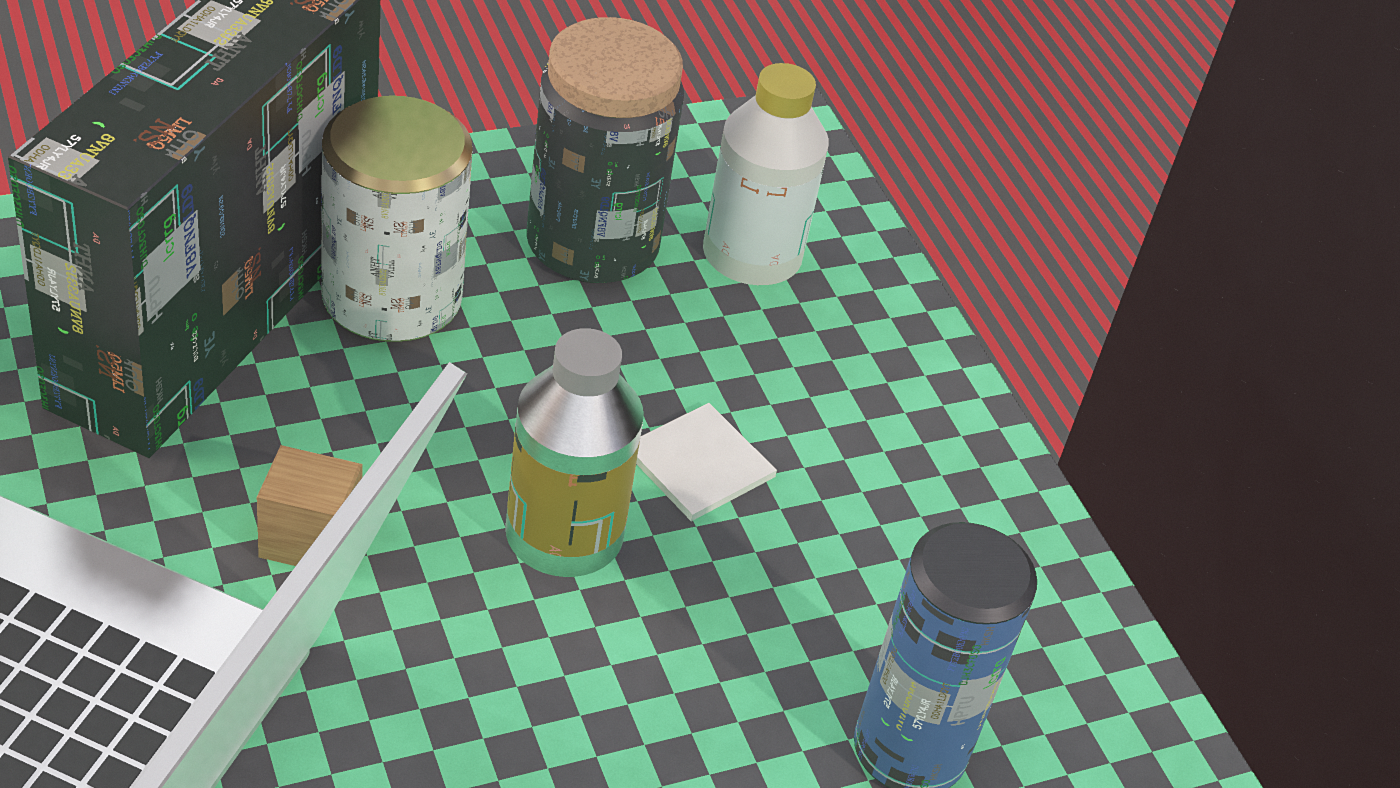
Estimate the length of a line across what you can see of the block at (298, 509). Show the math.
Real size ≈ 5.5 cm
Endpoints: (275, 560), (324, 455)
Size in the image = √((324 − 275)² + (560 − 455)²) = 116 px
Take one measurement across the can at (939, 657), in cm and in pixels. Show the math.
Real size ≈ 5.2 cm
Endpoints: (884, 639), (1001, 678)
Size in the image = √((1001 − 884)² + (678 − 639)²) = 123 px
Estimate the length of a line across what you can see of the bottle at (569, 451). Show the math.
Real size ≈ 5.7 cm
Endpoints: (513, 445), (636, 459)
Size in the image = √((636 − 513)² + (459 − 445)²) = 124 px
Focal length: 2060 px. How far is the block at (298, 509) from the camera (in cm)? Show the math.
Distance = focal length × real size / size in the image = 2060 × 5.5 / 116 = 97.7 cm
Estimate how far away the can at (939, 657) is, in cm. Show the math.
Distance = focal length × real size / size in the image = 2060 × 5.2 / 123 = 87.1 cm
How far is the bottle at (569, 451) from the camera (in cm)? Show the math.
Distance = focal length × real size / size in the image = 2060 × 5.7 / 124 = 94.7 cm
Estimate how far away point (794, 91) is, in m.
1.074
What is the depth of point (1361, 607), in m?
1.366
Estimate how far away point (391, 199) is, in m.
1.002
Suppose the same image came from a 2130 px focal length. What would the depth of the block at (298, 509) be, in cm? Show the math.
Distance = focal length × real size / size in the image = 2130 × 5.5 / 116 = 101.0 cm
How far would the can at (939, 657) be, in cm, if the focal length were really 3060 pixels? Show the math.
Distance = focal length × real size / size in the image = 3060 × 5.2 / 123 = 129.4 cm
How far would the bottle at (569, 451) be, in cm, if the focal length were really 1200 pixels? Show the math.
Distance = focal length × real size / size in the image = 1200 × 5.7 / 124 = 55.2 cm
